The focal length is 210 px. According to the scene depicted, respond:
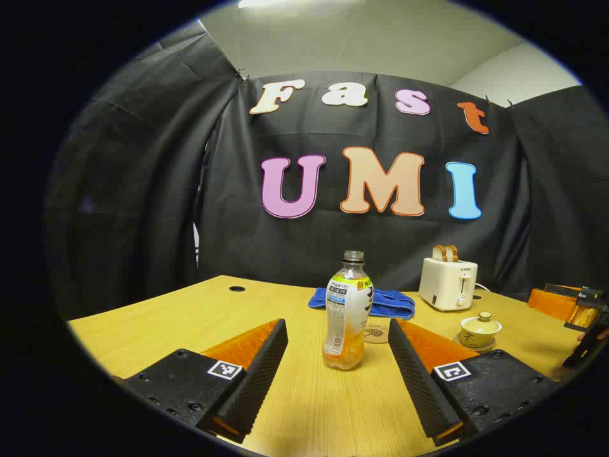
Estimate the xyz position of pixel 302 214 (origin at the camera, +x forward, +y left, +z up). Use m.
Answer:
(0.770, 0.007, 0.059)

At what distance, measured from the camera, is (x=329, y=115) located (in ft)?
2.587

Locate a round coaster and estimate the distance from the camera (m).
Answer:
(376,332), 0.324 m

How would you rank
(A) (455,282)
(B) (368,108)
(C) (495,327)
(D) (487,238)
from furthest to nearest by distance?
(B) (368,108), (D) (487,238), (A) (455,282), (C) (495,327)

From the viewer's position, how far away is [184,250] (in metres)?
0.797

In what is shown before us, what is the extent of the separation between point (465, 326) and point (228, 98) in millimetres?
1369

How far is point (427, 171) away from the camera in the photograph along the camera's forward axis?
689 millimetres

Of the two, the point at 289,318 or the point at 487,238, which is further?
the point at 487,238

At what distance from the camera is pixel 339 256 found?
73.7cm

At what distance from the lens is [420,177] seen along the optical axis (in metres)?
0.693

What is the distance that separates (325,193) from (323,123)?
381 millimetres

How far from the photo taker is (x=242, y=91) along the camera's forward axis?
0.858 m

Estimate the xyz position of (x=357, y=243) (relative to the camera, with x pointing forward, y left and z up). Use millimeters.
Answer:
(726, -194, -63)

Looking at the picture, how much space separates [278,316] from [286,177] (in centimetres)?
58.9

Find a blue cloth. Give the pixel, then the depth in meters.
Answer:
[383, 303], 0.438 meters

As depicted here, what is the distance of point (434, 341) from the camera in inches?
3.23

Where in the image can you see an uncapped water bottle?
(346,314)

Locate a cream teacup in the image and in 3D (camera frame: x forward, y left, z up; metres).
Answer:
(481, 331), at (0.184, -0.264, -0.185)

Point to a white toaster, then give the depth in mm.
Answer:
[448, 284], 404 mm

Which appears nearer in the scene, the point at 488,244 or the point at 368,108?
the point at 488,244

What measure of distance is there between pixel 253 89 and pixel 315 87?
0.360m

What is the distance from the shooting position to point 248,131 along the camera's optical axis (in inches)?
33.08
